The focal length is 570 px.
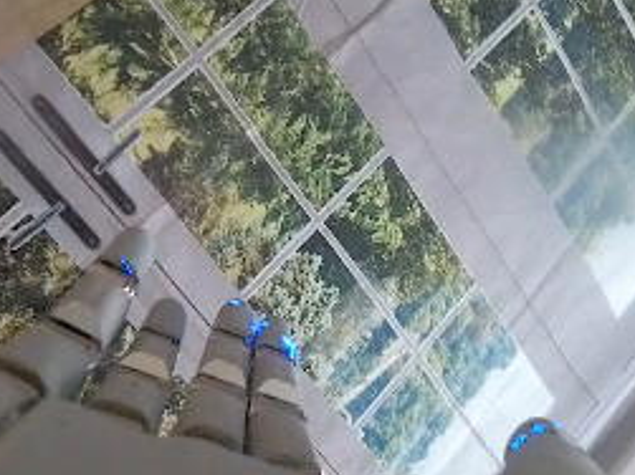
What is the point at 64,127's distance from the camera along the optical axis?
52.0 cm

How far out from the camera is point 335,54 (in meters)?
0.639

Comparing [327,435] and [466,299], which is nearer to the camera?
[327,435]

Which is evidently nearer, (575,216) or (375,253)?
(375,253)

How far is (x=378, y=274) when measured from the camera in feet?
2.135

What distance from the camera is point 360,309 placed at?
641mm

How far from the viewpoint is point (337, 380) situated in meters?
0.626

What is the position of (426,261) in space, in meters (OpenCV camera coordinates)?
(0.127, 0.029, 0.676)

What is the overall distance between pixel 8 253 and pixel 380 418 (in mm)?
422

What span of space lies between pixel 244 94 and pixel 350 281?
0.216 m

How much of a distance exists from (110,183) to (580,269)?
23.61 inches

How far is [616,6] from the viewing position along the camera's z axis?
80.9cm

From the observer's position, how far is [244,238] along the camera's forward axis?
0.588 meters

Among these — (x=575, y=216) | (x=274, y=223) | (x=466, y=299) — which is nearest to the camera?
(x=274, y=223)

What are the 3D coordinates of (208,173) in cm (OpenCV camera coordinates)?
(-11.1, -5.8, 57.6)

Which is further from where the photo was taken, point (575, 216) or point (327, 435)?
point (575, 216)

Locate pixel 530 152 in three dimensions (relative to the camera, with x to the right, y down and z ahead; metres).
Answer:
(0.265, -0.094, 0.741)

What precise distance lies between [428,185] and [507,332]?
0.670 feet

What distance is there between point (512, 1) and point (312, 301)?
1.402 feet

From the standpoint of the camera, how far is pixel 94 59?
1.757 ft

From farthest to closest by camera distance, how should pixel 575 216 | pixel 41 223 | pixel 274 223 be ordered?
pixel 575 216
pixel 274 223
pixel 41 223

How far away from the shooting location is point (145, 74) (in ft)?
1.820

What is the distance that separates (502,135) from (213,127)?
1.186 feet
